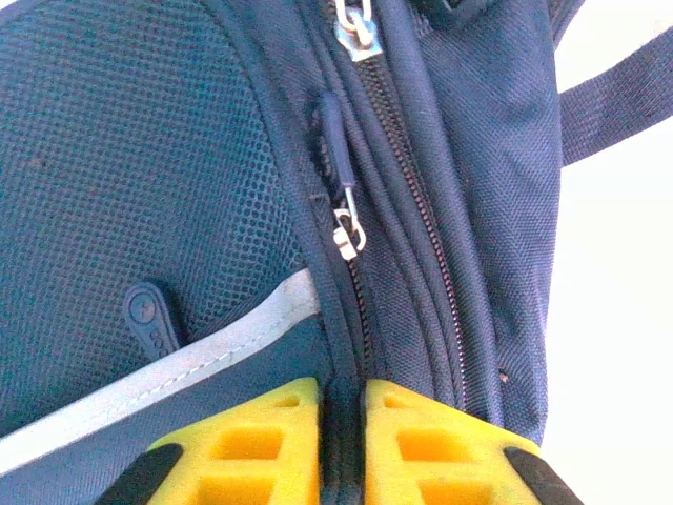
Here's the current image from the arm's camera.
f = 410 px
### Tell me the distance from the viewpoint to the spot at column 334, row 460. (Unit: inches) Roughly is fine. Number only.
3

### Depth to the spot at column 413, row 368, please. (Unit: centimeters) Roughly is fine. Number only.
10

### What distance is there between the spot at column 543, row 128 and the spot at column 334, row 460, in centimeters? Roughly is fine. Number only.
9

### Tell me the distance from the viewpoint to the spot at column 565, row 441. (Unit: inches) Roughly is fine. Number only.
6

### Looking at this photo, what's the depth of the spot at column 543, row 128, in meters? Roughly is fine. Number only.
0.11

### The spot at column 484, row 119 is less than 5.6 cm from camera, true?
Nope

